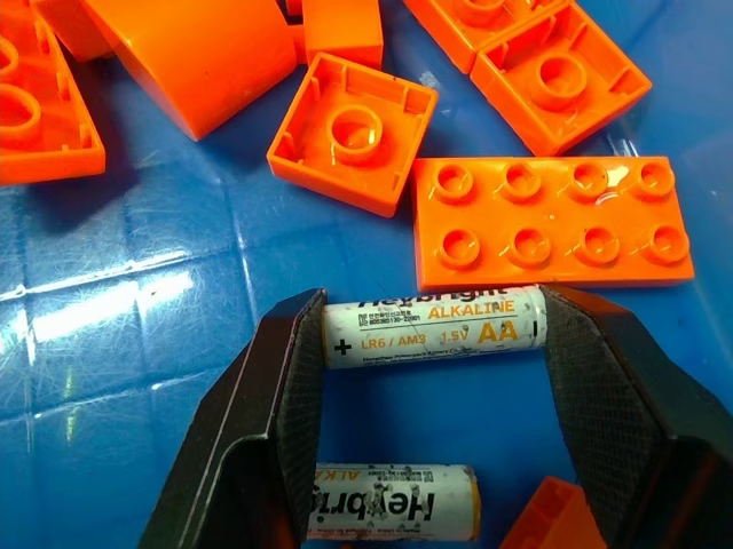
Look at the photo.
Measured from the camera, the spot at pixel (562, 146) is 11.2 centimeters away.
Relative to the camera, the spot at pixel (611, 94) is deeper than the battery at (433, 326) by 2.0 centimeters.
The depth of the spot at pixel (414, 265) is 11.2 centimeters.
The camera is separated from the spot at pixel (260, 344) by 7.5 centimeters.
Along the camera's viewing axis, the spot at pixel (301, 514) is 6.8 centimeters out.
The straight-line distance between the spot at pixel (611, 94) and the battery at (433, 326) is 8.0 centimeters.
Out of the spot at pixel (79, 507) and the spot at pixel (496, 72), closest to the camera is the spot at pixel (79, 507).
